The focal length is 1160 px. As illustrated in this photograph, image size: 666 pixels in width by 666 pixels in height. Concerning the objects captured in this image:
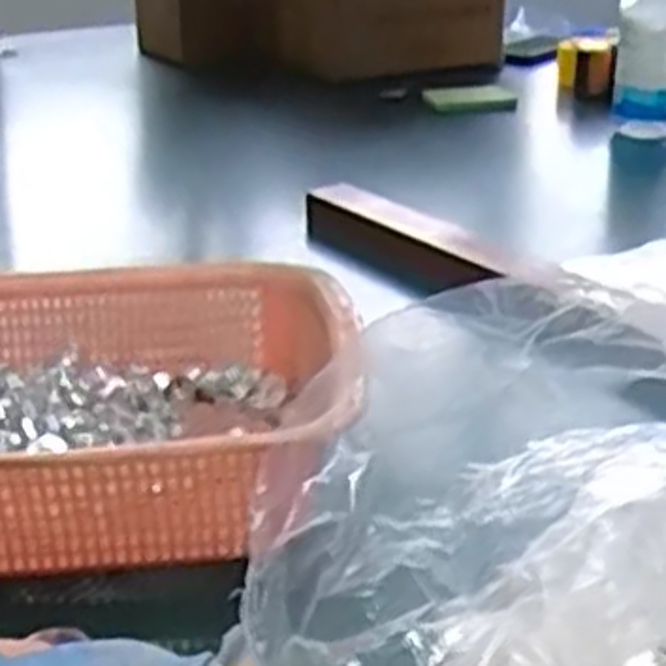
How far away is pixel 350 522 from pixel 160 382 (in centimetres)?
24.6

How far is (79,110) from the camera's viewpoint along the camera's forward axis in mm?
1461

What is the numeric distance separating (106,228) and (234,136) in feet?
0.70

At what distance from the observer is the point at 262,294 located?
0.64 meters

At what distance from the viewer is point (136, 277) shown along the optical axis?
2.103 ft

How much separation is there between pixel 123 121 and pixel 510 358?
3.789 ft

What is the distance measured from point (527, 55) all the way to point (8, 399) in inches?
44.88

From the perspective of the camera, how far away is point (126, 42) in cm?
152.0

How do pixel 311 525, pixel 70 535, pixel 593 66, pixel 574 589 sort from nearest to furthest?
pixel 574 589 → pixel 311 525 → pixel 70 535 → pixel 593 66

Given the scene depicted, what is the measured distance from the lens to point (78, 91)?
1482 mm

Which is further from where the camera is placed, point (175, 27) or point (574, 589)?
point (175, 27)

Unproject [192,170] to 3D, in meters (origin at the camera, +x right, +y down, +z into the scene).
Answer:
(-0.182, -0.211, 1.490)

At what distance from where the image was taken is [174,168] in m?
1.52

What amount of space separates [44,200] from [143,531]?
1.06 meters

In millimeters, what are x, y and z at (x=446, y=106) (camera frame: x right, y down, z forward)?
(124, -248, 1268)

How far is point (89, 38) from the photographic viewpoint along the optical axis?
1.64 m

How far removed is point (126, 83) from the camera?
149.0 cm

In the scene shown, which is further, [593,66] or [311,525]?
[593,66]

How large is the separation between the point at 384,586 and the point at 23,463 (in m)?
0.15

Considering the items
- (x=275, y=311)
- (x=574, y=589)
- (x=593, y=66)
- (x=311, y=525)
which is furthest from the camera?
(x=593, y=66)

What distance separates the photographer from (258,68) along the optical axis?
146.6 cm

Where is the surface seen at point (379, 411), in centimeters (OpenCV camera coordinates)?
(1.7, 2.9, 42.8)

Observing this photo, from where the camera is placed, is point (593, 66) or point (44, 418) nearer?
point (44, 418)
